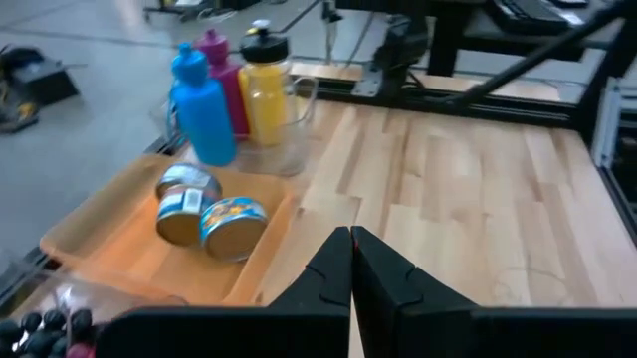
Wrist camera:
[request] Which of the point at (464, 276) and the point at (460, 301) is at the greater distance from the camera?
Options: the point at (464, 276) | the point at (460, 301)
[reply] the point at (464, 276)
[request] In this image, which is closer: the point at (80, 311) or the point at (520, 162)?
Options: the point at (80, 311) | the point at (520, 162)
[reply] the point at (80, 311)
[request] What's the depth to the point at (206, 169)?
Options: 117.3 centimeters | 45.8 centimeters | 28.6 centimeters | 73.3 centimeters
[reply] 45.8 centimeters
[request] What's the depth of the point at (93, 103) in this frame?
Options: 545.4 centimeters | 251.7 centimeters | 1181.7 centimeters
[reply] 251.7 centimeters
[request] Give me the depth of the point at (133, 104).
Options: 90.7 centimeters | 406.9 centimeters | 149.6 centimeters | 246.7 centimeters
[reply] 246.7 centimeters
[request] If you measured straight from the point at (93, 103) to the point at (520, 162) with a ruler, what would you get?
Options: 296.4 centimeters | 210.9 centimeters | 150.1 centimeters
[reply] 296.4 centimeters
[request] how far is the point at (206, 169) from the point at (464, 276) in real life
Options: 37.0 centimeters | 18.8 centimeters
[reply] 37.0 centimeters
